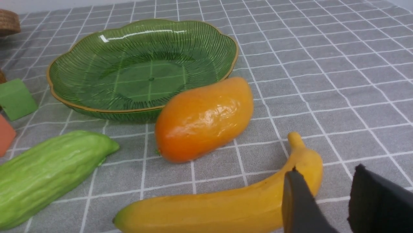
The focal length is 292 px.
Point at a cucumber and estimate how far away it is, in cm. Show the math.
Pixel: (48, 174)
Endpoints: (32, 147), (64, 194)
Size in pixels = sqrt((64 - 32)**2 + (194 - 147)**2) = 57 px
Actual size ~ 5.0 cm
Depth = focal length * actual size / size in pixels = 292 * 5.0 / 57 = 25.6 cm
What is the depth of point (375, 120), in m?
0.322
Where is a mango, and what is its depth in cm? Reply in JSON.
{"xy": [205, 118], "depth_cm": 26.8}
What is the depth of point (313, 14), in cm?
54.7
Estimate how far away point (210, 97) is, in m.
0.283
